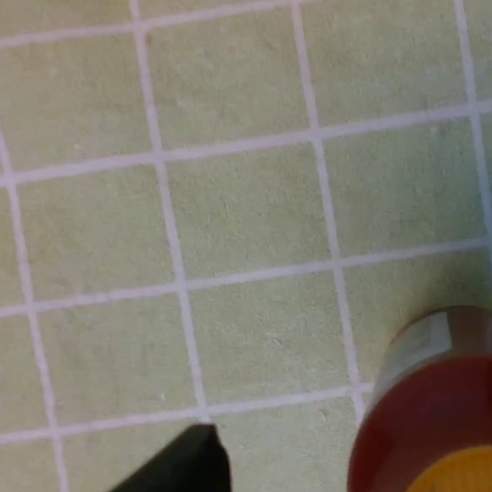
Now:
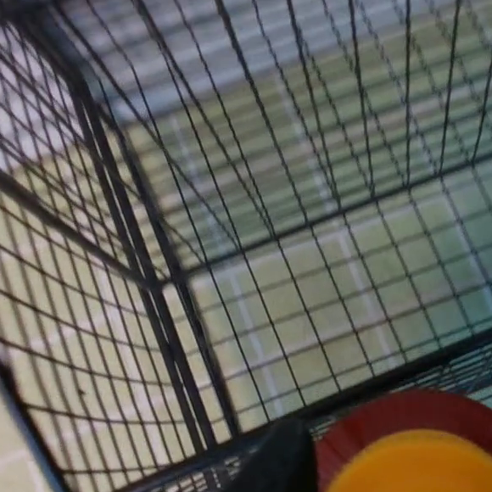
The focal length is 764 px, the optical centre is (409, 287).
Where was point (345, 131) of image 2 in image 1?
out of view
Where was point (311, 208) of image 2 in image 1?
out of view
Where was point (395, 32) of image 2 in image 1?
out of view
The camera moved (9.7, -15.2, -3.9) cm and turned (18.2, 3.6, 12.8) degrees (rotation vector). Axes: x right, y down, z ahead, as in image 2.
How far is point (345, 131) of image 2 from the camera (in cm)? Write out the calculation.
Same point in image 1: out of view, so can't triangulate
Estimated depth ≈ 32.7 cm
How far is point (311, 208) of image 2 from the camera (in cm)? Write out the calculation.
Same point in image 1: out of view, so can't triangulate
Estimated depth ≈ 32.0 cm
